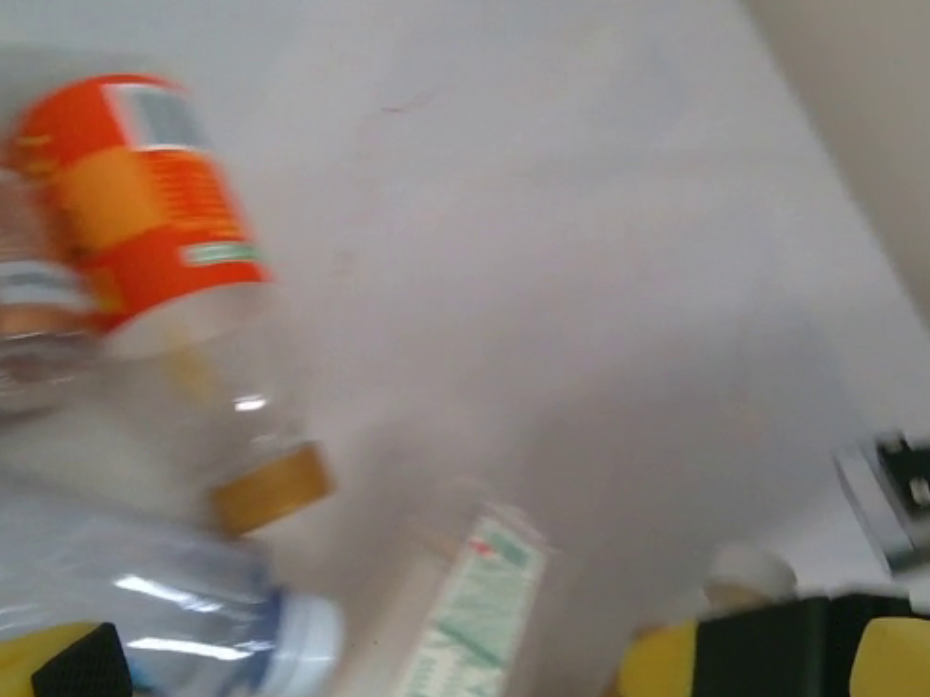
**Give the lateral move that would center the gripper on the green-label bottle at (464, 668). I need it in m.**
0.006 m left

**I want to know how far the green-label bottle at (464, 668) is from the camera.
Options: 0.455 m | 0.220 m | 0.153 m | 0.316 m**
0.220 m

